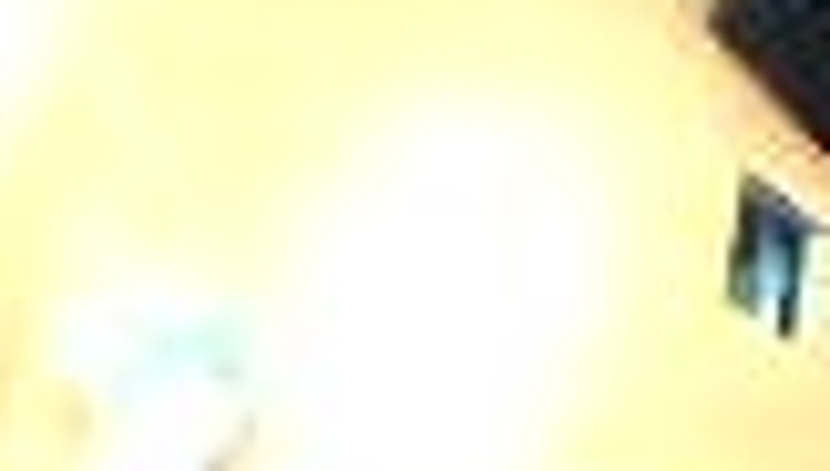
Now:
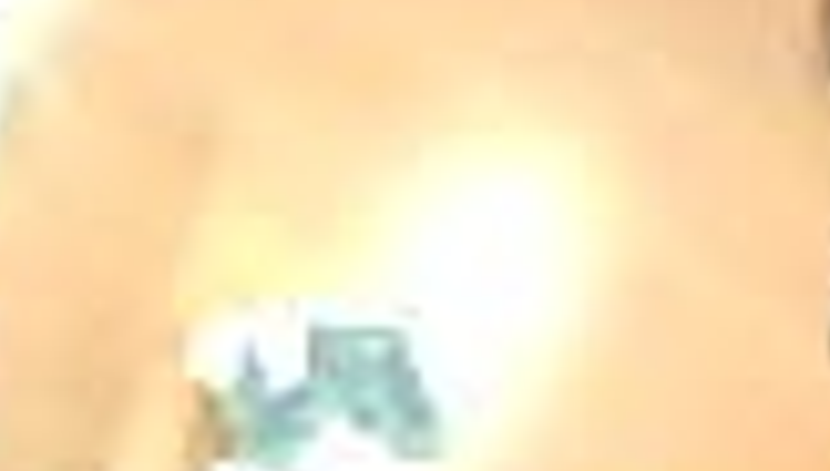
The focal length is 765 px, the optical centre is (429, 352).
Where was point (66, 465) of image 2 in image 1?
out of view
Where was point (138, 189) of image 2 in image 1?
[9, 211]
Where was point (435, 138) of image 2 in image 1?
[283, 134]
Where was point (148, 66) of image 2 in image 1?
[11, 103]
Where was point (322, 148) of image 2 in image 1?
[175, 156]
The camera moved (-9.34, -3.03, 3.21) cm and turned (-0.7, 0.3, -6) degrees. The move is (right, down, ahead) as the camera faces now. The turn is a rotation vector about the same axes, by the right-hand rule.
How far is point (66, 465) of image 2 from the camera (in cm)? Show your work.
Same point in image 1: out of view, so can't triangulate
Estimated depth ≈ 37.8 cm
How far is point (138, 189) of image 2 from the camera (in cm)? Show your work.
Same point in image 1: (9, 211)
Lens distortion: too large to triangulate
Estimated depth ≈ 40.3 cm
